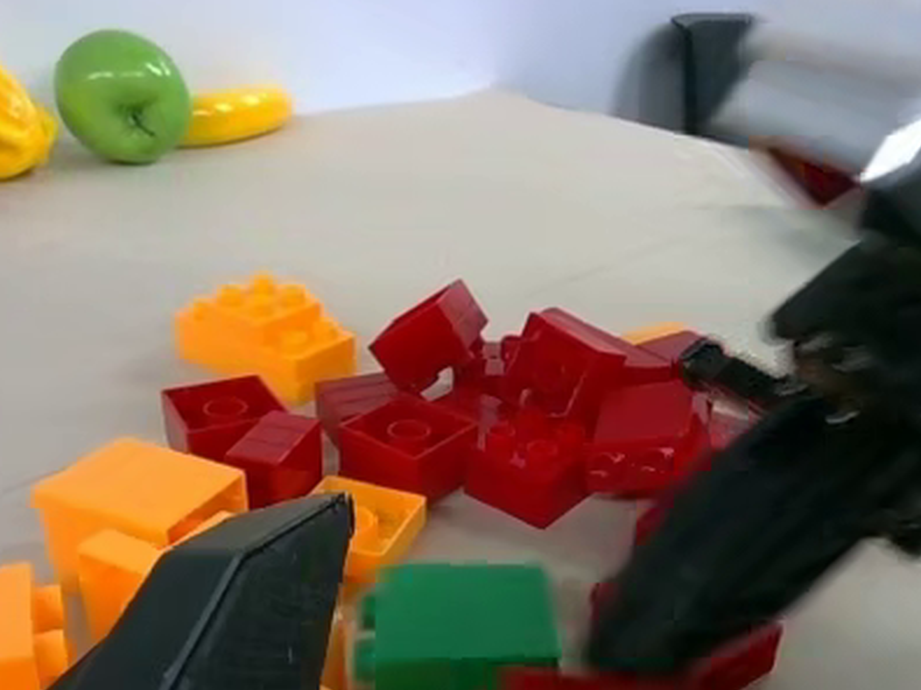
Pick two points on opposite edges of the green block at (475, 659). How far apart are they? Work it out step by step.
Physical span ~ 4.1 cm
Edge pixels: (355, 658), (558, 661)
Span in pixels = sqrt((558 - 355)**2 + (661 - 658)**2) = 203 px
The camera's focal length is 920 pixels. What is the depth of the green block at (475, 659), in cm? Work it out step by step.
Depth = focal length * physical span / span in pixels = 920 * 4.1 / 203 = 18.6 cm
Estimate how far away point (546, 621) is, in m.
0.20
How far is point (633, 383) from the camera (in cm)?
29.9
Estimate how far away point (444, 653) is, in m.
0.19
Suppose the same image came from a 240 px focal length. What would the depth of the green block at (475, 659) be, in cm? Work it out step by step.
Depth = focal length * physical span / span in pixels = 240 * 4.1 / 203 = 4.8 cm
